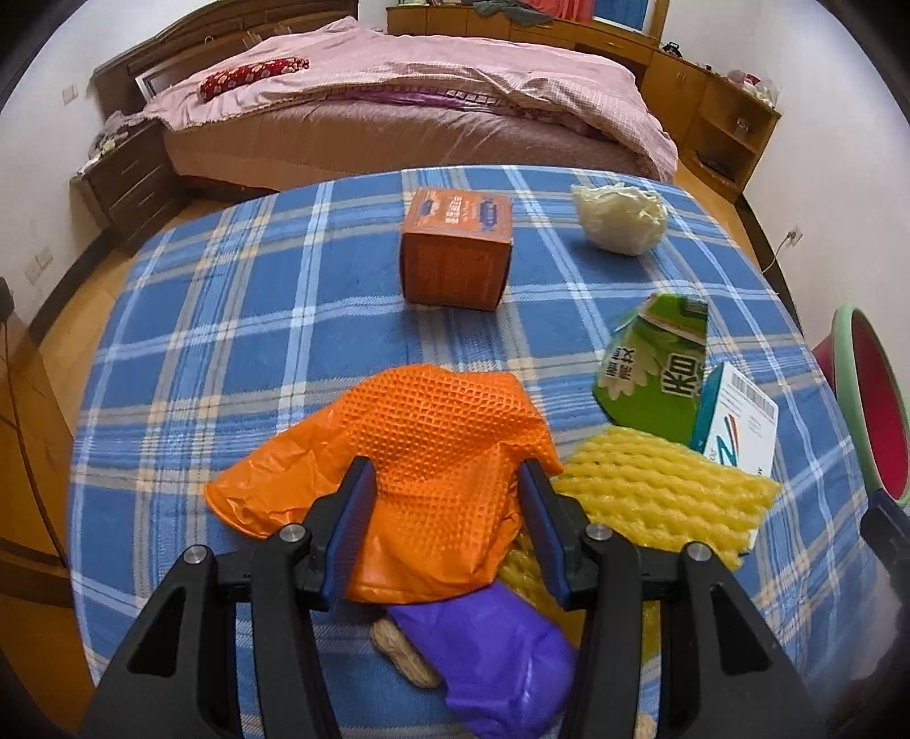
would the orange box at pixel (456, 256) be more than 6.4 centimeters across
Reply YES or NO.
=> NO
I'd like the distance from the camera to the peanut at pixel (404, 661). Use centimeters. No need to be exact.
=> 9 centimeters
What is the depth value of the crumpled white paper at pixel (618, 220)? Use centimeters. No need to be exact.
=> 18 centimeters
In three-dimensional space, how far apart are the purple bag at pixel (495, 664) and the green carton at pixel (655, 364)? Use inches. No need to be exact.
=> 5 inches
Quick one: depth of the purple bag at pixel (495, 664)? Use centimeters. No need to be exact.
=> 7 centimeters
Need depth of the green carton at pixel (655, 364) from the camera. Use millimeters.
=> 128 millimeters
